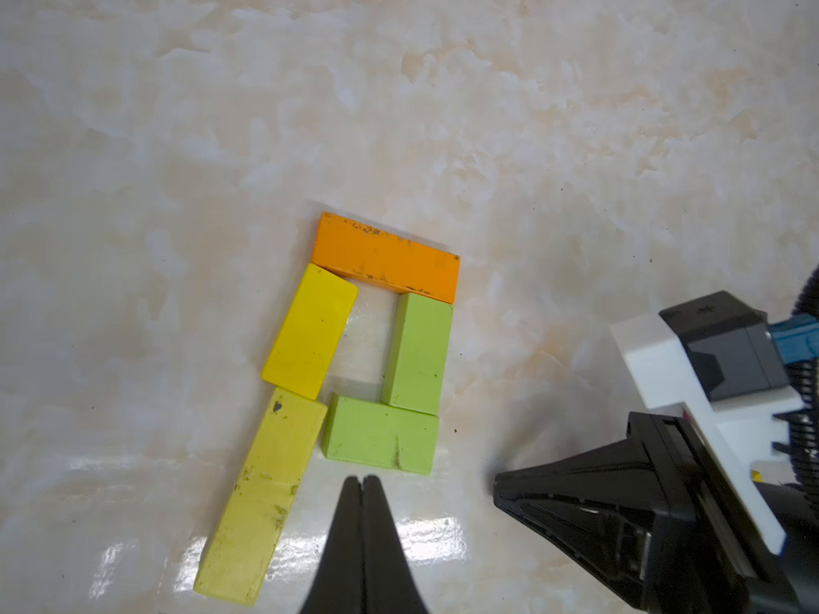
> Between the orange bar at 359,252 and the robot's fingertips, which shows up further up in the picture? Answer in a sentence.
The orange bar at 359,252 is further up in the picture.
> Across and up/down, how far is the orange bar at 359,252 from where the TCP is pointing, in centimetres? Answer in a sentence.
Getting the TCP in line with the orange bar at 359,252 takes 0.2 centimetres left and 2.5 centimetres up.
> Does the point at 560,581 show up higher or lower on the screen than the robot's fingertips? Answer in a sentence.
In the picture, the point at 560,581 appears lower than the robot's fingertips.
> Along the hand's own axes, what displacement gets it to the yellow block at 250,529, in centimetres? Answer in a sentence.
For the jaws to reach the yellow block at 250,529, they need to travel 5.3 centimetres left, 7.3 centimetres down and 3.7 centimetres forward.
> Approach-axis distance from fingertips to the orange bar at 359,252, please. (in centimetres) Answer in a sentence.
To be level with the orange bar at 359,252, the gripper must still advance 11.9 centimetres.
